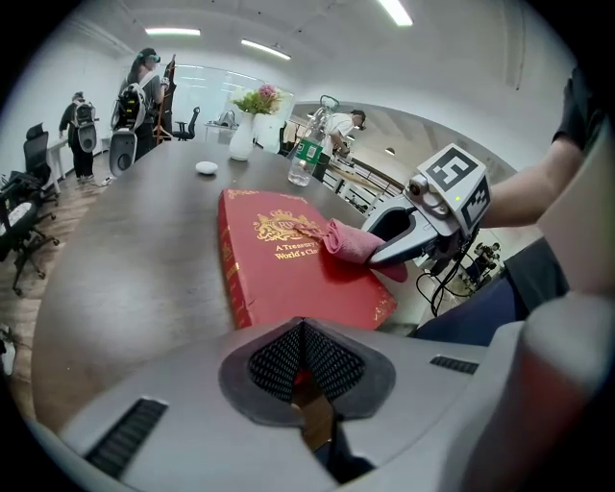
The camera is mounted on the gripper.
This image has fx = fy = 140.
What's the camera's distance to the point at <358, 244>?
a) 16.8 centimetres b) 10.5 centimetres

a)

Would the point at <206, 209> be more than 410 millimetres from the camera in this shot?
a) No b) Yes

a)

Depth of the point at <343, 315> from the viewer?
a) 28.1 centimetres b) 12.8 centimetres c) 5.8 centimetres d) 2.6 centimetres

b)

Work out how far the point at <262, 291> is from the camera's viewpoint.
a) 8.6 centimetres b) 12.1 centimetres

b)

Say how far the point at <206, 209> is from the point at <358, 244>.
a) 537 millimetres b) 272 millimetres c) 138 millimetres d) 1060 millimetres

b)

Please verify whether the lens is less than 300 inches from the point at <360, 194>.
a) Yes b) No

a)

